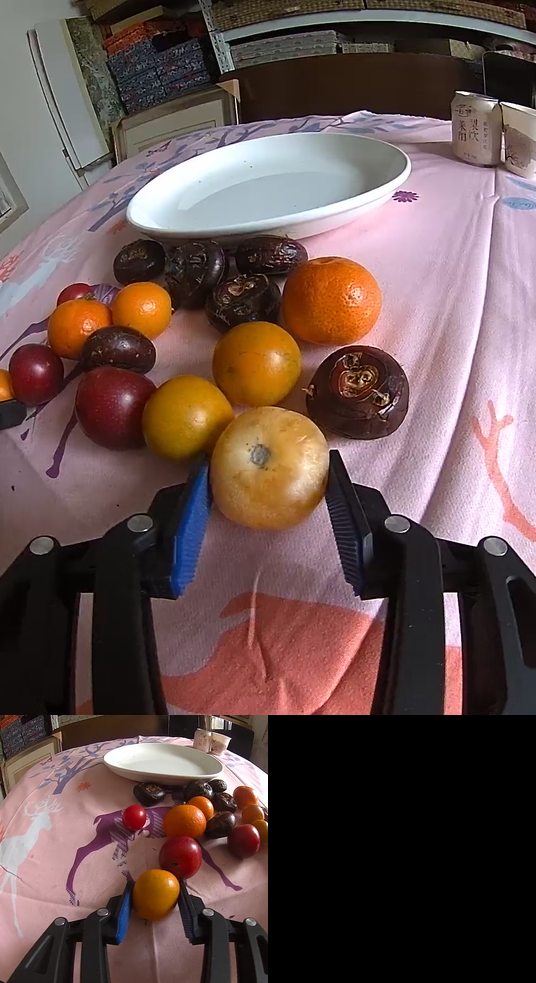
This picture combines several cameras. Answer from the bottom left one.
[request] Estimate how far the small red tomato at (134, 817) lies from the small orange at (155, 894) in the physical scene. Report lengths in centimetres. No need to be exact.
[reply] 9
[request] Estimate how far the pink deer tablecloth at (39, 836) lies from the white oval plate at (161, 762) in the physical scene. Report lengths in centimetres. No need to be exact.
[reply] 30
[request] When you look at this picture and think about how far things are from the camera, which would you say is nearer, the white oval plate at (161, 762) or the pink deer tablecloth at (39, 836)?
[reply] pink deer tablecloth
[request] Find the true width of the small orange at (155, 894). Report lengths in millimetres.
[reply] 33
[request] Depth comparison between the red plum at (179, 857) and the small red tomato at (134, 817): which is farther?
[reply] small red tomato
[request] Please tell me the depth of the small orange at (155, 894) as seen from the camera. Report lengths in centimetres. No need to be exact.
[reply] 10
